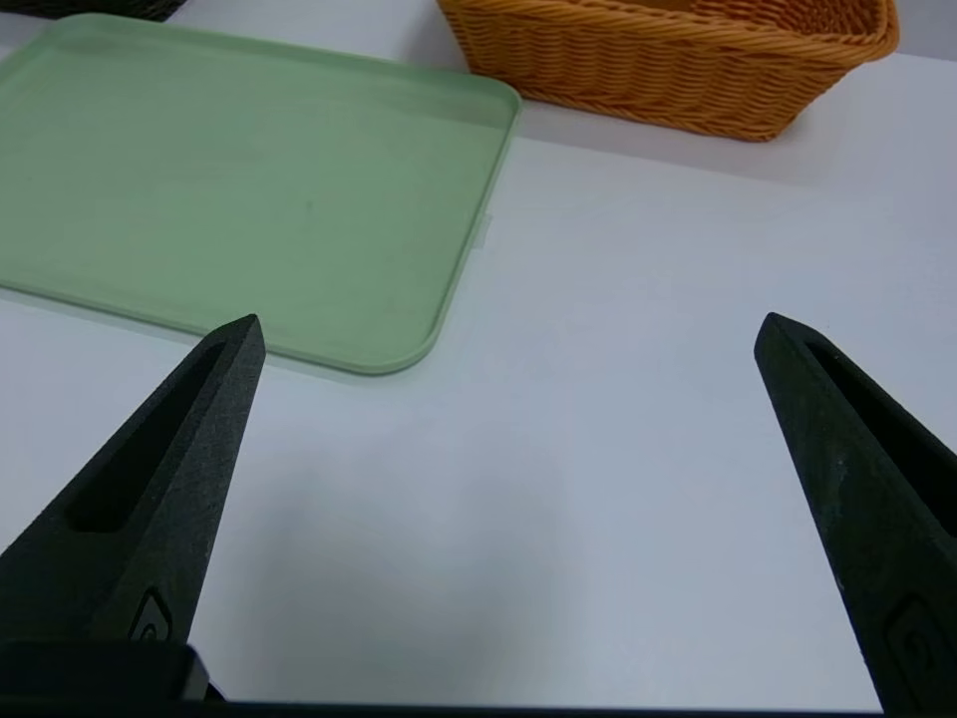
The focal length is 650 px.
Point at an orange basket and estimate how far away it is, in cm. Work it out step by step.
Pixel: (701, 66)
Edges: (472, 70), (849, 70)
Apparent span = 849 - 472 = 377 px
Real span ≈ 24.1 cm
Depth = focal length * real span / apparent span = 650 * 24.1 / 377 = 41.6 cm
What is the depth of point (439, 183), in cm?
41.3
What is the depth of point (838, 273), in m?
0.378
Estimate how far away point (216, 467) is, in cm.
9.7
